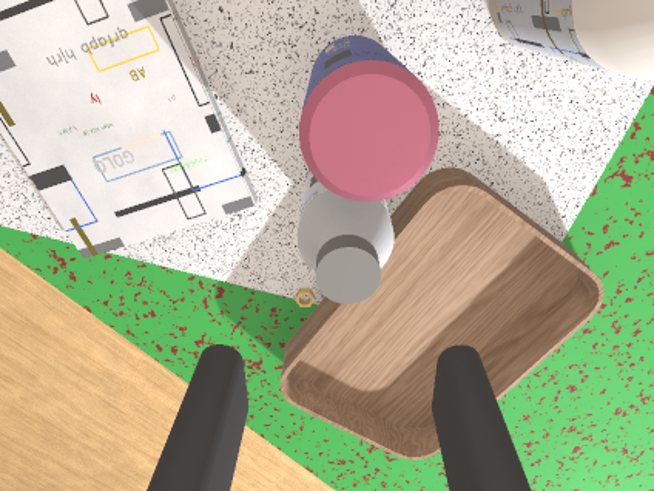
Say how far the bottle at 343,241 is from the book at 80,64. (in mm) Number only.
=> 191
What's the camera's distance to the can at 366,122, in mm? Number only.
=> 179
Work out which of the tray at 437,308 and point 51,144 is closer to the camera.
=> point 51,144
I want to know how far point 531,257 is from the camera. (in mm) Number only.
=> 350
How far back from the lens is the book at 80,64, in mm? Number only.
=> 288
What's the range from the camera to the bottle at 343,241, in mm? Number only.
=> 220
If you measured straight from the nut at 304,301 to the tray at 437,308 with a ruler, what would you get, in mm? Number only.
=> 102
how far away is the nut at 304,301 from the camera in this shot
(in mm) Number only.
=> 369
